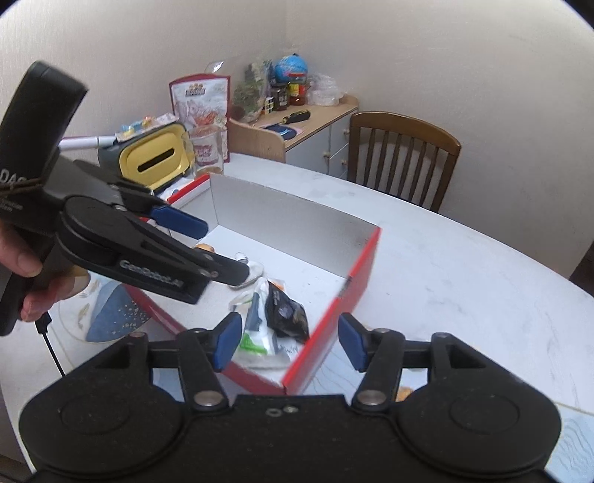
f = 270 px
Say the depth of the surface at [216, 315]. approximately 34.9 centimetres
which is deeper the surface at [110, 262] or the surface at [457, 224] the surface at [457, 224]
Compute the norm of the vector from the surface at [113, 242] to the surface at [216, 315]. approximately 26.1 centimetres
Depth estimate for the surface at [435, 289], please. approximately 37.1 centimetres
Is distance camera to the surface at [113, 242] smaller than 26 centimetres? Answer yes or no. yes
